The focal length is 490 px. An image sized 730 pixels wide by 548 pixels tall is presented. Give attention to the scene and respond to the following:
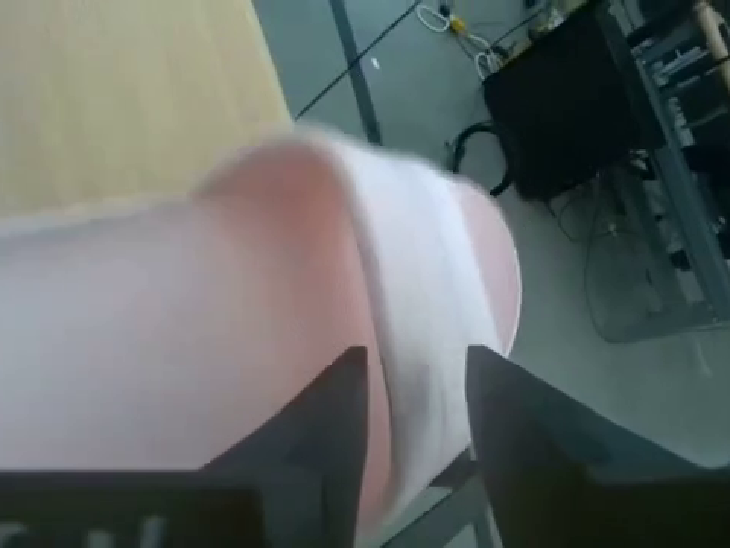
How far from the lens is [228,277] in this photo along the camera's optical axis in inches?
6.73

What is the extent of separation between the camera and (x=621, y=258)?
2597mm

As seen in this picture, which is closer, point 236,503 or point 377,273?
point 236,503

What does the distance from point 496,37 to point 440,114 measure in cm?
86.4

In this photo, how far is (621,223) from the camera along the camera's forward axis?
271.9cm

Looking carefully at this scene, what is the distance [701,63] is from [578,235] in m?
0.89

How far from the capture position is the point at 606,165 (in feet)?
6.59

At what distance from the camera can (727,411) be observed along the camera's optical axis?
288.5 centimetres

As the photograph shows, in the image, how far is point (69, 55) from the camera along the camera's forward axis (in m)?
0.29

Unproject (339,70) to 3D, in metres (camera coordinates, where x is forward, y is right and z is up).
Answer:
(1.780, -0.089, 0.727)

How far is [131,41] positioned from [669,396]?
287.4 centimetres

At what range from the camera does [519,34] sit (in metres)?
2.77

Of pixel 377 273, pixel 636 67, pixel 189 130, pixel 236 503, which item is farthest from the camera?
pixel 636 67

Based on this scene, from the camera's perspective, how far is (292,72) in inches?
64.47

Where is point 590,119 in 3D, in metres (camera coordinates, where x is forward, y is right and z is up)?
(2.004, 0.927, 0.633)

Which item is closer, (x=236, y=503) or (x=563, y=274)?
(x=236, y=503)

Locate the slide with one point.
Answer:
[276,289]

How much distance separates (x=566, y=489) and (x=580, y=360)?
2.23 m
